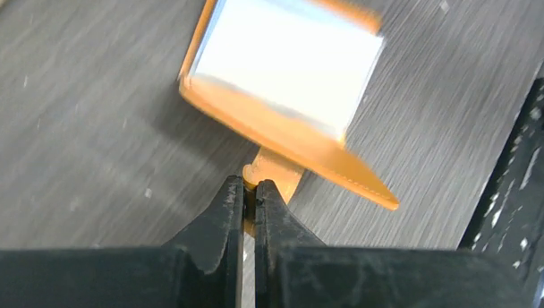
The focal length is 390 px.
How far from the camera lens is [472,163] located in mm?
273

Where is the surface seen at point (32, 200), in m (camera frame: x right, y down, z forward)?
(-0.108, 0.021, 0.169)

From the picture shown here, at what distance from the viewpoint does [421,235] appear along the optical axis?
24.6 cm

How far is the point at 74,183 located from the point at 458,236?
231 millimetres

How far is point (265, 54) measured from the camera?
219mm

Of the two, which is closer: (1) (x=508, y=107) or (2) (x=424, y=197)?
(2) (x=424, y=197)

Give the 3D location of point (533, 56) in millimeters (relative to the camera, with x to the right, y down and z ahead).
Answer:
(212, -79, 319)

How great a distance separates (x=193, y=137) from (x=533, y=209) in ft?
0.814

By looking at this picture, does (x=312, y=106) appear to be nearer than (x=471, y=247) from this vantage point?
Yes

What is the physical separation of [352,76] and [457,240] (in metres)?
0.126

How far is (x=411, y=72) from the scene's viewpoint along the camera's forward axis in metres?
0.267

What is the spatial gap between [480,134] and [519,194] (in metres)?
0.051

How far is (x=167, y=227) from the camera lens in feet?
0.622

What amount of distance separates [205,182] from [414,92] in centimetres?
15.6

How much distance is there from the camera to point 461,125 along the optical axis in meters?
0.275

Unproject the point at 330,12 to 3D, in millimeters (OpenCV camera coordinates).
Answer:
(37, -90, 245)

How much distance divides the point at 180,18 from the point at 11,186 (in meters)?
0.120

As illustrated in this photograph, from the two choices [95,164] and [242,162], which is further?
[242,162]

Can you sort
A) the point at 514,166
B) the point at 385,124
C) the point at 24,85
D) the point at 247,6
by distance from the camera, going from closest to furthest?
the point at 24,85 < the point at 247,6 < the point at 385,124 < the point at 514,166

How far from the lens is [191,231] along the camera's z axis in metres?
0.092

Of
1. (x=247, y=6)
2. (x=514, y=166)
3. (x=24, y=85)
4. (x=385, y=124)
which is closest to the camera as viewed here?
(x=24, y=85)

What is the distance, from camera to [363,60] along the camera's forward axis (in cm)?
24.9

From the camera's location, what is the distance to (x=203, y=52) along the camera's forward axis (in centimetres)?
20.9
